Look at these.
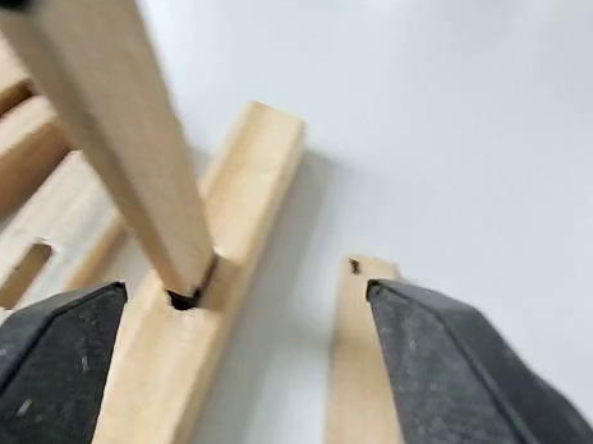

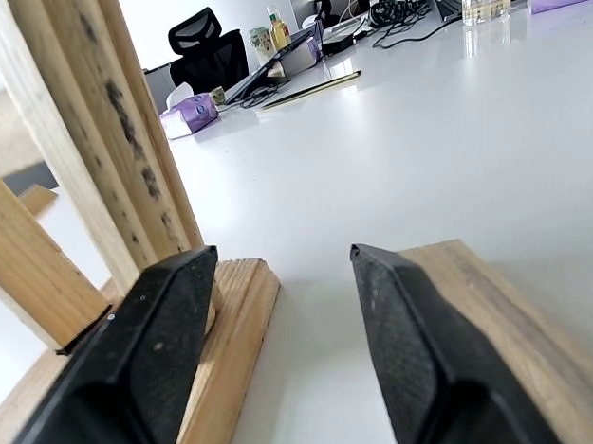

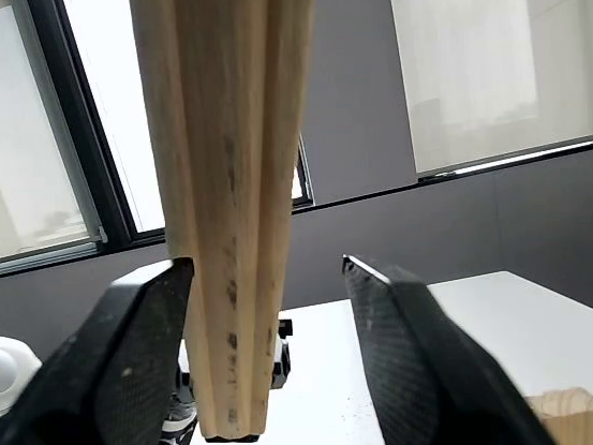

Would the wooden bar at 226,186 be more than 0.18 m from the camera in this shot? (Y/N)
N.
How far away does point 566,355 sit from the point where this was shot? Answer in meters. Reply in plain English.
Seen from the camera, point 566,355 lies at a depth of 0.541 m.
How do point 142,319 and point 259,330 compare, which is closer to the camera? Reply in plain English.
In the depth comparison of point 142,319 and point 259,330, the closer one is point 142,319.
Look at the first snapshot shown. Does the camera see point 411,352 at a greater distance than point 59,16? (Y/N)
Y.
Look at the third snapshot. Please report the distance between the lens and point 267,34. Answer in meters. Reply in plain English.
The depth of point 267,34 is 0.094 m.
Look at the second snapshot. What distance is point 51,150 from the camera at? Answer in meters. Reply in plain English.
From the lens, point 51,150 is about 0.092 m away.
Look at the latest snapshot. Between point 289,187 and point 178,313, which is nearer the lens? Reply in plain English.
Of point 178,313 and point 289,187, the shallower in depth is point 178,313.
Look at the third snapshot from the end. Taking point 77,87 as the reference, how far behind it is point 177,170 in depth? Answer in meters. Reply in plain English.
Along the viewing axis, point 177,170 lies beyond point 77,87 by 0.039 m.
